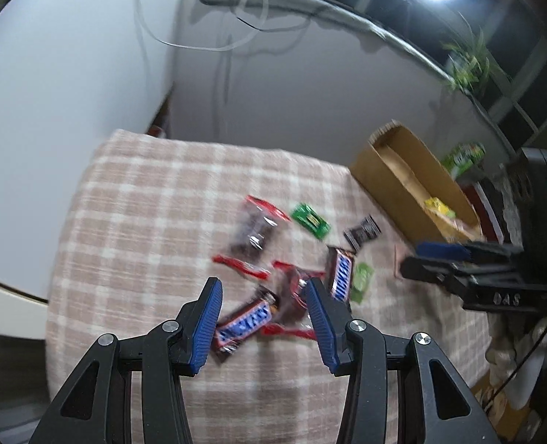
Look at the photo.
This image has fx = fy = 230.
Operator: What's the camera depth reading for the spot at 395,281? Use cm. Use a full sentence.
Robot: The picture puts the spot at 395,281 at a depth of 25.5 cm.
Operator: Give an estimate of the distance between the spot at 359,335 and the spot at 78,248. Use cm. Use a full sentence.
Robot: The estimated distance from the spot at 78,248 to the spot at 359,335 is 24.6 cm.
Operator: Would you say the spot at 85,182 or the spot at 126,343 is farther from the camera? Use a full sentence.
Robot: Checking the spot at 85,182 against the spot at 126,343, the farther from the camera turns out to be the spot at 85,182.
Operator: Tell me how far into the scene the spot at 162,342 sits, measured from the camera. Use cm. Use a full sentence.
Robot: The spot at 162,342 has a depth from the camera of 6.3 cm.
